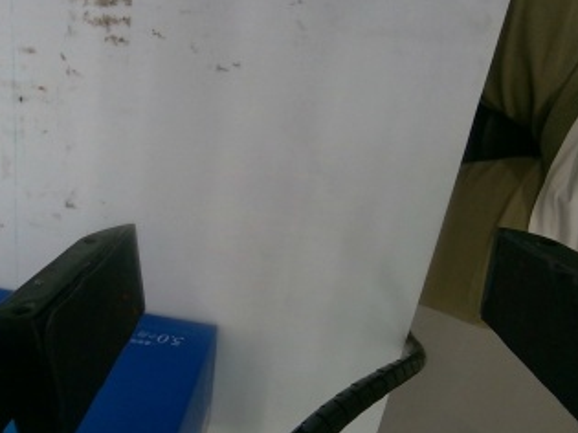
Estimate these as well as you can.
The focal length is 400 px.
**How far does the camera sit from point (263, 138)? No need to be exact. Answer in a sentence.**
From the viewpoint of this photo, point (263, 138) is 0.26 m away.

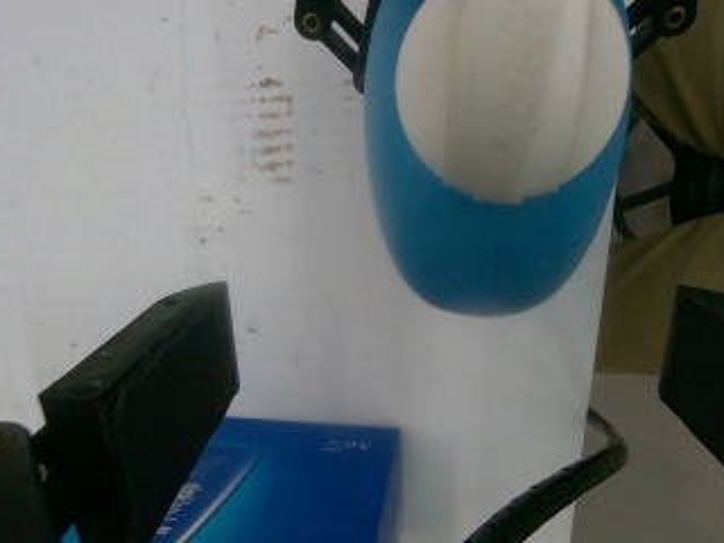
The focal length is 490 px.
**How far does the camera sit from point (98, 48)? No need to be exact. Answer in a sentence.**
From the viewpoint of this photo, point (98, 48) is 0.36 m away.

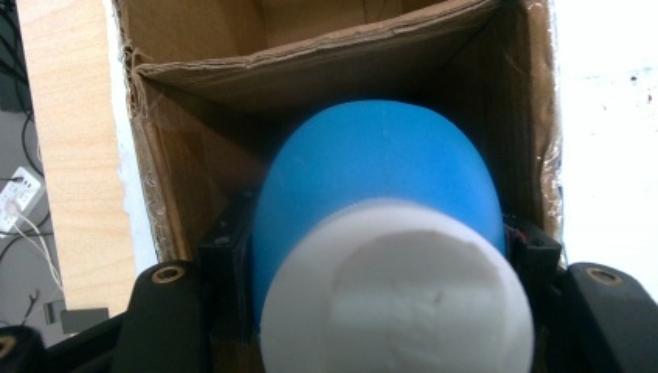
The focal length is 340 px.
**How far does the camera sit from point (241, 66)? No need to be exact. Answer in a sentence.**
From the viewpoint of this photo, point (241, 66) is 0.08 m away.

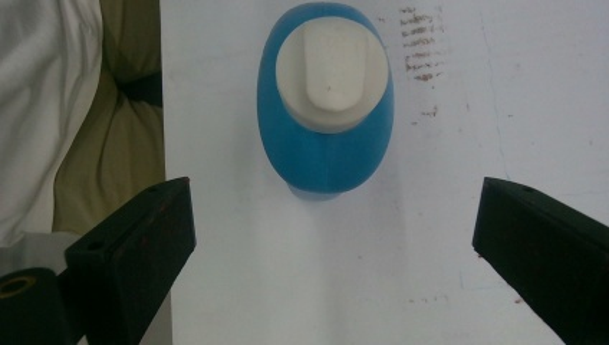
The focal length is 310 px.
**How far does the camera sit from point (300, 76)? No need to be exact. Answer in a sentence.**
From the viewpoint of this photo, point (300, 76) is 0.08 m away.

